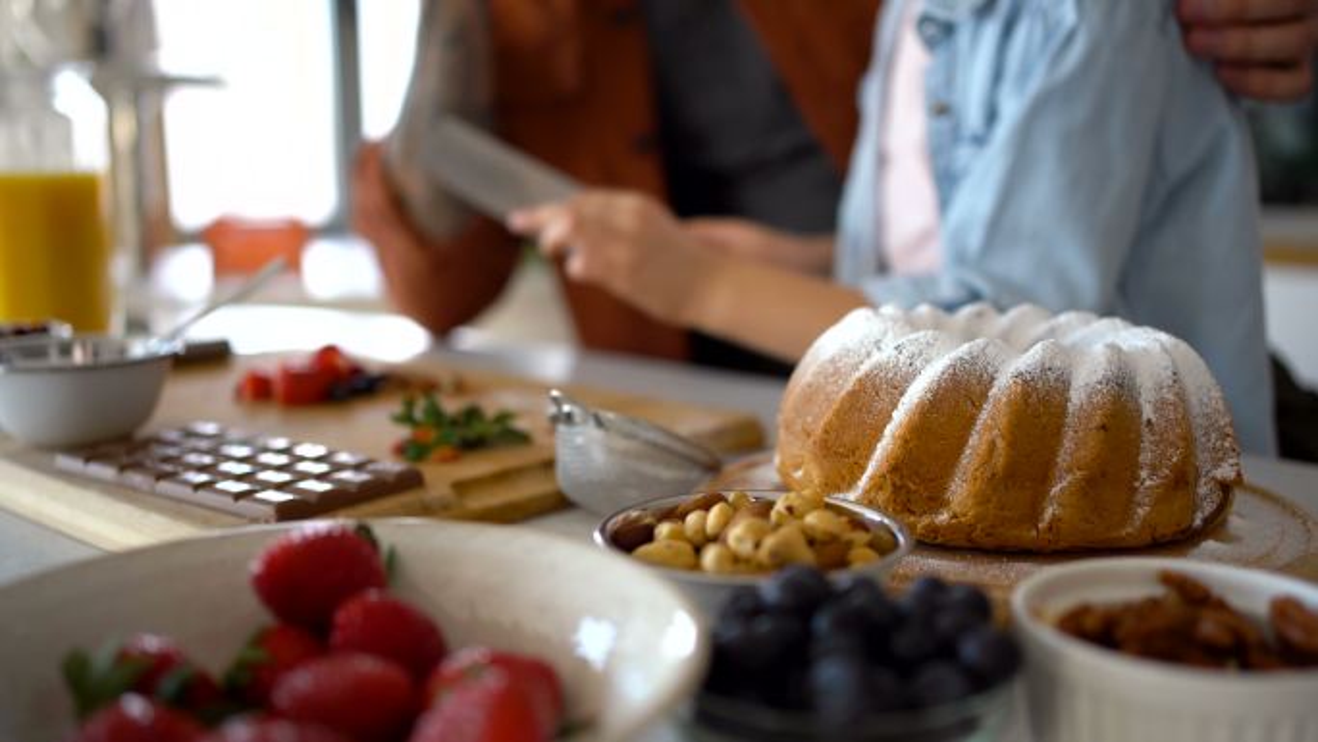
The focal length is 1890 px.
Prompt: When you look at this picture and think about how far things are from the camera, which would you say is nearer, the metal bowl of nuts at (754,536) or the bundt cake?
Response: the metal bowl of nuts

Prompt: Distance to pixel (1097,106) exceeds distance to the strawberry at (141,675) by how much? Roughly is fine.
Response: about 403 millimeters

Prompt: Please give distance of the chocolate bar at (241,473) from the spoon at (226,299). Roughly is fine.
Response: about 210 millimeters

Prompt: Measure how much further back the spoon at (226,299) is relative to the chocolate bar at (241,473). Roughly is fine.
Response: about 181 millimeters

